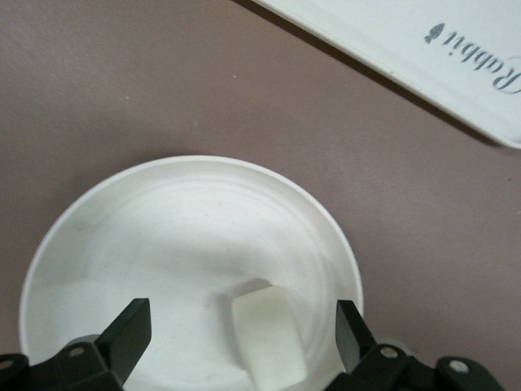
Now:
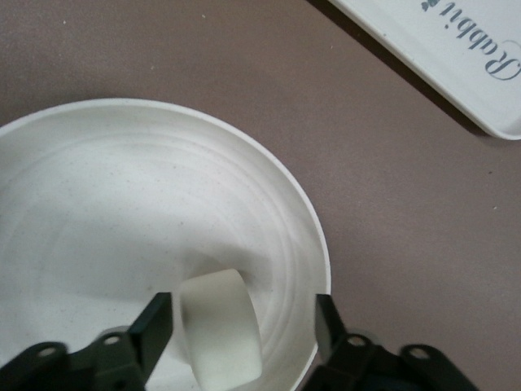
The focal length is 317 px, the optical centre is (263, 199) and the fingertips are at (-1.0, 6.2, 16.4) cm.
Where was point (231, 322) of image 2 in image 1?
[277, 331]
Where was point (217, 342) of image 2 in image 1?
[267, 349]
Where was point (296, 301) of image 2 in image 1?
[333, 311]
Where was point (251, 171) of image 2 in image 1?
[285, 201]
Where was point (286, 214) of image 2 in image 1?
[317, 235]
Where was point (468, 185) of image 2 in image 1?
[488, 193]
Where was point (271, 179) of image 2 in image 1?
[302, 207]
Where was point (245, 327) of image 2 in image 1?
[289, 336]
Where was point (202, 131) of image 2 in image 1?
[240, 173]
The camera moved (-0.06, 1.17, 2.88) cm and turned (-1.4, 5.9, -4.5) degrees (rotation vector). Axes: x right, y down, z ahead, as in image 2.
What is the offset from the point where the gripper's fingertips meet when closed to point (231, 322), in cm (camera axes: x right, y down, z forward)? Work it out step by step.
In image 1: (277, 331)
Lens distortion: small
With the camera's turn undone = (277, 331) rotated by (1.4, -5.9, 4.5) degrees = (234, 322)
Disparity in x = 234 - 231 = 3 px, too small to triangulate
Estimated depth: about 15.0 cm
Right of the camera = (x - centre x) * depth / focal length = (231 - 263) * 15.0 / 317 = -1.5 cm
Down from the camera = (y - centre y) * depth / focal length = (322 - 199) * 15.0 / 317 = 5.8 cm
Offset = (right, down, depth) - fingertips = (-1.5, 5.8, 15.0) - (-1.0, 6.2, 16.4) = (-0.5, -0.4, -1.4) cm
Would the fingertips close on that exact spot? yes
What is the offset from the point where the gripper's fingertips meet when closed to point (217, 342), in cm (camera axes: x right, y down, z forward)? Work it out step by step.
In image 1: (267, 349)
Lens distortion: small
With the camera's turn undone = (267, 349) rotated by (1.4, -5.9, 4.5) degrees = (223, 339)
Disparity in x = 223 - 217 = 6 px, too small to triangulate
Estimated depth: about 14.6 cm
Right of the camera = (x - centre x) * depth / focal length = (217 - 263) * 14.6 / 317 = -2.1 cm
Down from the camera = (y - centre y) * depth / focal length = (342 - 199) * 14.6 / 317 = 6.6 cm
Offset = (right, down, depth) - fingertips = (-2.1, 6.6, 14.6) - (-1.0, 6.2, 16.4) = (-1.1, 0.4, -1.8) cm
Would the fingertips close on that exact spot? yes
